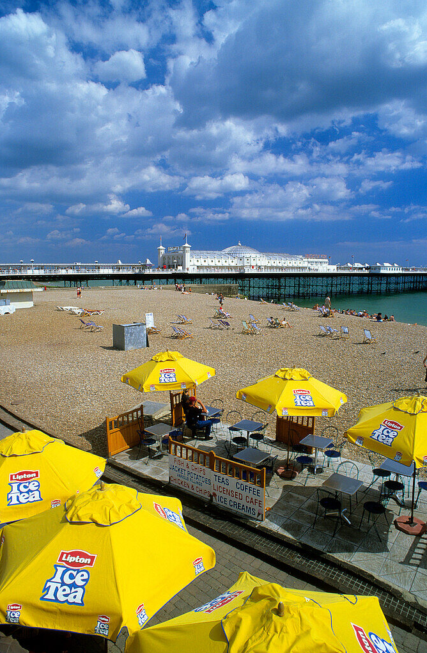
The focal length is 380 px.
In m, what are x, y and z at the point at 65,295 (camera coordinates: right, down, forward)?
(-15.22, -3.14, 39.46)

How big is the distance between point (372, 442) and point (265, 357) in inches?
389

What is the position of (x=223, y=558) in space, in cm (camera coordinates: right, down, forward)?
(12, 278, 456)

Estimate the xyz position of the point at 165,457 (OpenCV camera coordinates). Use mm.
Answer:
(-878, 2421, 7042)

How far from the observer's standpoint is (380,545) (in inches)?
180

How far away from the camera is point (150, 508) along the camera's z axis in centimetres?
331

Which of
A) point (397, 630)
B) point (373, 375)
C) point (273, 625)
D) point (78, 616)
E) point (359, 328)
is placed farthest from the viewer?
point (359, 328)

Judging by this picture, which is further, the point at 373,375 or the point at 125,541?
the point at 373,375

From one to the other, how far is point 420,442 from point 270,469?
2658mm

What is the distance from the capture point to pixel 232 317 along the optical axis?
26.3m

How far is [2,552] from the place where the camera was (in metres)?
3.15

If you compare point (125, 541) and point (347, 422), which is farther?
point (347, 422)

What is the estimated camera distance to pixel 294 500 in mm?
5519

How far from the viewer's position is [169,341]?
17.3 m

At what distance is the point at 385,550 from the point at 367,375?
8.65m

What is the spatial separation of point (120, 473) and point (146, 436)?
104 centimetres

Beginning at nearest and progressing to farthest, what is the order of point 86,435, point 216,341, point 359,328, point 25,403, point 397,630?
1. point 397,630
2. point 86,435
3. point 25,403
4. point 216,341
5. point 359,328

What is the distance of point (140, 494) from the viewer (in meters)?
3.51

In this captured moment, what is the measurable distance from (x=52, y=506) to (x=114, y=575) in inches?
68.9

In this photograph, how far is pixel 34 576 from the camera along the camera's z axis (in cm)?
271

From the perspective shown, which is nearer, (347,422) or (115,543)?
(115,543)

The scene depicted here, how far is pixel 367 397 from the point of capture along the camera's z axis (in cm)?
1019

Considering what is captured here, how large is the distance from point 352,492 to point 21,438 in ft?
13.5
